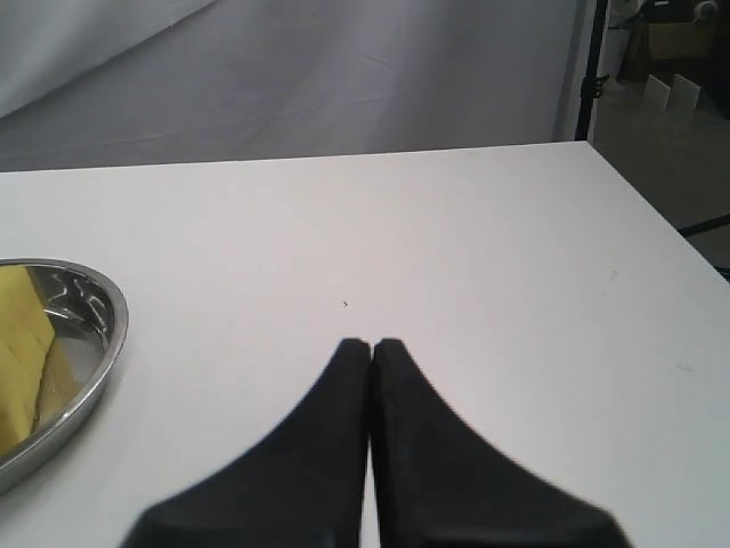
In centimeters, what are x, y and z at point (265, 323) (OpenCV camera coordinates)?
(-7.3, 5.4, 41.6)

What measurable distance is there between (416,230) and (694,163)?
197.9 cm

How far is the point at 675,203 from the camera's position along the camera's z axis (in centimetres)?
185.1

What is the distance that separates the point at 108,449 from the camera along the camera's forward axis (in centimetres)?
32.6

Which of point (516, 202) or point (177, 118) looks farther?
point (177, 118)

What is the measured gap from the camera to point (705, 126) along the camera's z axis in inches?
93.98

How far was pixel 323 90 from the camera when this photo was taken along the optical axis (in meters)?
1.126

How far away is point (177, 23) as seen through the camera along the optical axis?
104.3 cm

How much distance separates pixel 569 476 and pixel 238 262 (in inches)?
11.94

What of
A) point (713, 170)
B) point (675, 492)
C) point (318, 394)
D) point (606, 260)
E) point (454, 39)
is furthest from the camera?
point (713, 170)

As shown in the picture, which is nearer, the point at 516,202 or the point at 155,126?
the point at 516,202

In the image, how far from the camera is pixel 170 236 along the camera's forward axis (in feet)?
1.709

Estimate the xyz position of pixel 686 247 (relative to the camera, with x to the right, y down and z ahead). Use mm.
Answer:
(274, -3, 482)

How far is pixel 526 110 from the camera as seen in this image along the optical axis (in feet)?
3.637

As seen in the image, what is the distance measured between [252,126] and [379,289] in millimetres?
806

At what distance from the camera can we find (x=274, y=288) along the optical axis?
1.480 ft

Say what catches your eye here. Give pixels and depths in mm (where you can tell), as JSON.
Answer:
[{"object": "plate", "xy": [106, 344]}, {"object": "dark stand", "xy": [592, 69], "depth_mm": 1021}]

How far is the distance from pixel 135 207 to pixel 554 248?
0.405m
